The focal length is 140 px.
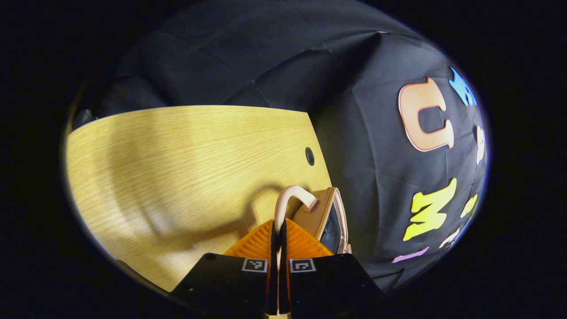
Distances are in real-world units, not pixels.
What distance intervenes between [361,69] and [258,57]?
358mm

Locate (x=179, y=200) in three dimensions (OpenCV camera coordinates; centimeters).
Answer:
(-9.0, 3.8, 9.6)

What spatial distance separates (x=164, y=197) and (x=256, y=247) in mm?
88

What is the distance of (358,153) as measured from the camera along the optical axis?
445 mm

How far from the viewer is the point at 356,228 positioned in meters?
0.53

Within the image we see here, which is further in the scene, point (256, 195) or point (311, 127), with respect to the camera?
point (311, 127)

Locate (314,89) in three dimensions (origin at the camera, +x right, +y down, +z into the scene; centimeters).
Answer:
(11.9, -30.4, 45.3)

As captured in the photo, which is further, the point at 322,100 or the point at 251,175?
the point at 322,100

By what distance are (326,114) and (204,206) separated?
0.48 metres

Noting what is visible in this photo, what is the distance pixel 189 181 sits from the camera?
11.0 centimetres

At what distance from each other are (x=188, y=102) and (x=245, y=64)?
35.6cm

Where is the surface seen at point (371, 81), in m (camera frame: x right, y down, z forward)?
(0.303, -0.308, 0.333)

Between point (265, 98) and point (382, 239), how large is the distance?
93.7 cm

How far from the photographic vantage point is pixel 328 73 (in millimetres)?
400

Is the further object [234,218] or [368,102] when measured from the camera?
[368,102]

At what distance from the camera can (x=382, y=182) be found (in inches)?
16.52

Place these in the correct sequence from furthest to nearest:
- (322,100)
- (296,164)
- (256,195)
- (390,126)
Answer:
(322,100)
(390,126)
(296,164)
(256,195)

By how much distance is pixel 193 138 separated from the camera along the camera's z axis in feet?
0.41

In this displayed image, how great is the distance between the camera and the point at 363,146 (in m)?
0.43

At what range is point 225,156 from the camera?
15.4cm

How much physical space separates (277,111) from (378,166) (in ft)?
1.31

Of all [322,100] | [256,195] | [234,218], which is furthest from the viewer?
[322,100]

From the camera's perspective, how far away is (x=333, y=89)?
1.371 feet
